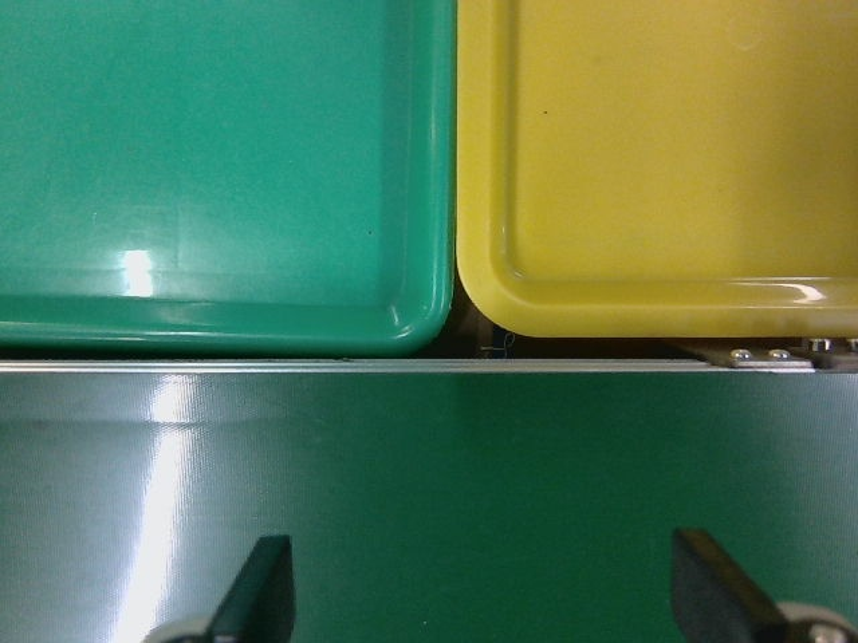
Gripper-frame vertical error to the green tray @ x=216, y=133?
Up by 12.9 cm.

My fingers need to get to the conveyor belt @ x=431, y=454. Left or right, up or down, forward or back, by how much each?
Left by 1.2 cm, up by 0.1 cm and forward by 7.0 cm.

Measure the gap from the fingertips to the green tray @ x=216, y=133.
21.8 cm.

